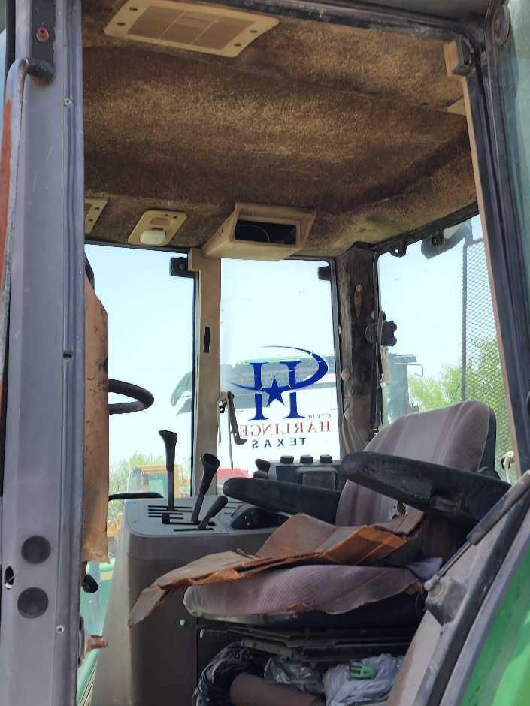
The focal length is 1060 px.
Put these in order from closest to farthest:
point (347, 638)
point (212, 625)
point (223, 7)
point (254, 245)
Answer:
point (223, 7) < point (347, 638) < point (212, 625) < point (254, 245)

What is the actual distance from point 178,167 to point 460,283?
828 millimetres

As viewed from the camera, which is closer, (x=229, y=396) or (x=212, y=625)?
(x=212, y=625)

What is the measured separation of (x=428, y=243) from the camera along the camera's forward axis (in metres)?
3.20

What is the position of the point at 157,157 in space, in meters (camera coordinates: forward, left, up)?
(2.85, 0.28, 0.52)

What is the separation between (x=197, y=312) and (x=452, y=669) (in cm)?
208

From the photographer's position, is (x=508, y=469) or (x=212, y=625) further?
(x=212, y=625)

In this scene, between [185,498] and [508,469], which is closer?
[508,469]

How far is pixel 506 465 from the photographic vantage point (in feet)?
8.19

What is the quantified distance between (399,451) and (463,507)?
0.78m

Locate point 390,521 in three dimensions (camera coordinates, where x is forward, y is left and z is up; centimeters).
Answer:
(251, -30, -40)

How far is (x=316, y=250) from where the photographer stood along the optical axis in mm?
3490

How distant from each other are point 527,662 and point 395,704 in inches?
11.9

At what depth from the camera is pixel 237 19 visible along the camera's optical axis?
192 centimetres

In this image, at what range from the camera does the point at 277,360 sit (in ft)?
10.8

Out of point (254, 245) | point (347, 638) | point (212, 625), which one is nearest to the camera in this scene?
point (347, 638)

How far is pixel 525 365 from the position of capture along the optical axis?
5.52 ft

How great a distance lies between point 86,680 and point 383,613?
1.35m

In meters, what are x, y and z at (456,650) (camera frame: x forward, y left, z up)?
(1.49, -0.27, -0.42)

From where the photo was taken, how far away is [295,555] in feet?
7.65

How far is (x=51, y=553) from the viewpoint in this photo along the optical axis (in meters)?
1.47

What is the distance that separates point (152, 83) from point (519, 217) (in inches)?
41.4

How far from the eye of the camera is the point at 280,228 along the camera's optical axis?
332 cm
